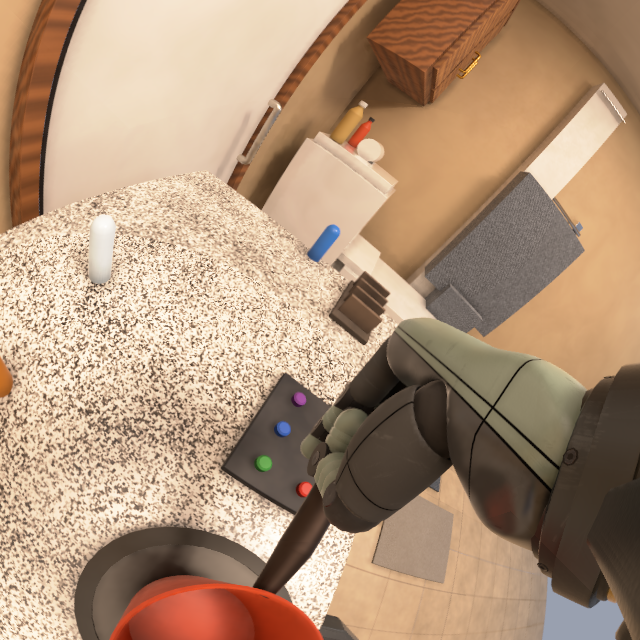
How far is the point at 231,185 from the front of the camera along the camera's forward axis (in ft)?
3.07

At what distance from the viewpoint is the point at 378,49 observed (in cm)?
72.9

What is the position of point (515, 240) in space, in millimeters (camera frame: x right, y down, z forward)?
(1043, -424, 1219)

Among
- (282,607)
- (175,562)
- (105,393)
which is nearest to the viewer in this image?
(282,607)

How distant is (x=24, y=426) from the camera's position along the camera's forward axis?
0.13 m

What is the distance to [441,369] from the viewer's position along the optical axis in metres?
0.09

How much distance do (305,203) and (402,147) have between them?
0.77 meters

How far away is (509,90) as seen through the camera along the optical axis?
0.96 m

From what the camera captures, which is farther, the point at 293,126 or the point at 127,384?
the point at 293,126

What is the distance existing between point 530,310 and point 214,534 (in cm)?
210.7

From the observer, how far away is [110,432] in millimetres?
187

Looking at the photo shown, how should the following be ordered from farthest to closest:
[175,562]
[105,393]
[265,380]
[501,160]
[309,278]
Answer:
[501,160] > [309,278] > [265,380] > [105,393] > [175,562]

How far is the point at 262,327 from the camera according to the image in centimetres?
37.2

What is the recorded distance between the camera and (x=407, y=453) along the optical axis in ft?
0.27

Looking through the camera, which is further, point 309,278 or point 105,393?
point 309,278

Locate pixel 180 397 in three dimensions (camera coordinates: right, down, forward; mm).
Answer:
(-138, 77, 250)

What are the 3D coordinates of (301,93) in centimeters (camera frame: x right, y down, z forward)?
(-7.6, -93.2, 90.3)

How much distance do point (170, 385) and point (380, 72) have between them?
1837 millimetres

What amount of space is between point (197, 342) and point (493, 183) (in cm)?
174.0

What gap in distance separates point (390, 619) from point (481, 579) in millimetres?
950

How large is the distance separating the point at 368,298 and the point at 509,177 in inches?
58.89

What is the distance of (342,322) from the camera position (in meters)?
0.47

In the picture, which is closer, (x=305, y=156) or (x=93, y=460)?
(x=93, y=460)
